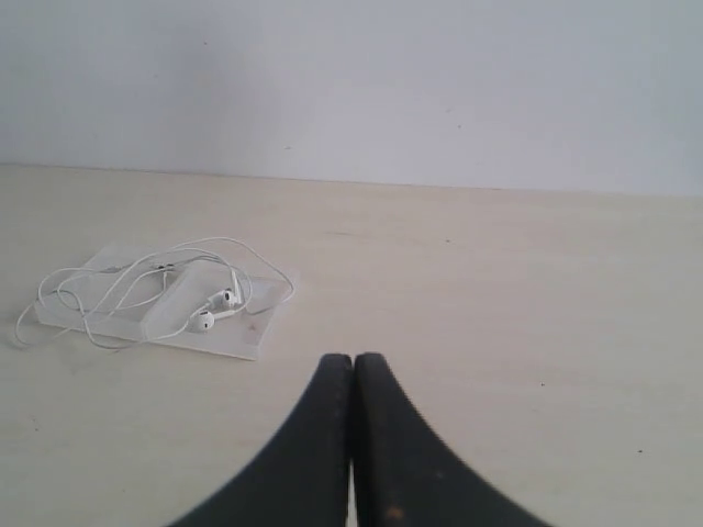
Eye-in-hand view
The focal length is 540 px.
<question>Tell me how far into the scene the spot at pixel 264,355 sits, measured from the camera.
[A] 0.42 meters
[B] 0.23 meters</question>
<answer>A</answer>
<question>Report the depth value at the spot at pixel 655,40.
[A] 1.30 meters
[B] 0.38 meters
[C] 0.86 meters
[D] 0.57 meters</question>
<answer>D</answer>
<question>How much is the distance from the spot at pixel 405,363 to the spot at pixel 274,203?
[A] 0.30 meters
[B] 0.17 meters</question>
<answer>A</answer>
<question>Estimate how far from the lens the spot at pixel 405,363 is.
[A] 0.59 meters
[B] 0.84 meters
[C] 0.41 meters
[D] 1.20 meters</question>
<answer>C</answer>
